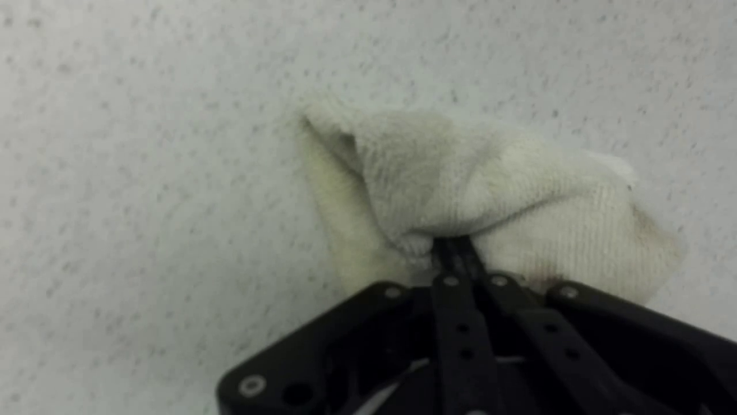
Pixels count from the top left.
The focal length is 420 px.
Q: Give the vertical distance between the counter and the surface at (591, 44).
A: 0.000 meters
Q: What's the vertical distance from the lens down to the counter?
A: 0.155 meters
